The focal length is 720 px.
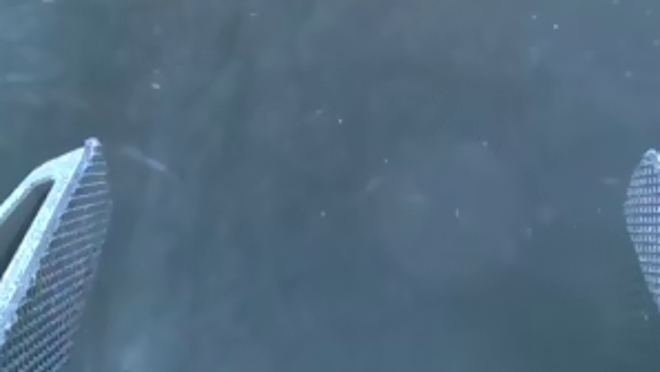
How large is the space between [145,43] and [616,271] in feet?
0.85

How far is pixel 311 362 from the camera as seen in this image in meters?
0.30

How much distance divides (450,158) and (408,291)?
7.2 centimetres

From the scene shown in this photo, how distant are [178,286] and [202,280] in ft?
0.04

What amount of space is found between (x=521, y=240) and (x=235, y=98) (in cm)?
15.5

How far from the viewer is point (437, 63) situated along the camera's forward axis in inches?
14.86

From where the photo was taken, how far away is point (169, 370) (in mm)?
300

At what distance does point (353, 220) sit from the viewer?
335 millimetres

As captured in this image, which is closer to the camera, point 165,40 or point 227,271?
point 227,271

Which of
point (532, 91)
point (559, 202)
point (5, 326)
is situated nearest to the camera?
point (5, 326)

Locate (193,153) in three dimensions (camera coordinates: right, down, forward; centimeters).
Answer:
(-6.6, -1.5, 34.7)

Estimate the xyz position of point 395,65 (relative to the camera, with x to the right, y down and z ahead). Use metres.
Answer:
(0.034, -0.062, 0.376)

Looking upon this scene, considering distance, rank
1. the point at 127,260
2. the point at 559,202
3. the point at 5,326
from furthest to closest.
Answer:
1. the point at 559,202
2. the point at 127,260
3. the point at 5,326

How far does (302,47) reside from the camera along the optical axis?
379mm

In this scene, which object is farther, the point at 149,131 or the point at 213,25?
the point at 213,25

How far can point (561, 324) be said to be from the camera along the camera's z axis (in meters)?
0.32

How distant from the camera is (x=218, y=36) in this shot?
0.38 m

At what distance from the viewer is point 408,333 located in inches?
12.30

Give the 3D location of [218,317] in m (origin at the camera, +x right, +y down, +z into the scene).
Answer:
(-0.049, 0.058, 0.312)

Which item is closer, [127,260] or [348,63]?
[127,260]

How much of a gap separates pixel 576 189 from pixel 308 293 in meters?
0.14

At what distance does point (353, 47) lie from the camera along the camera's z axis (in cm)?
38.0

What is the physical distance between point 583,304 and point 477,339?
0.171 ft
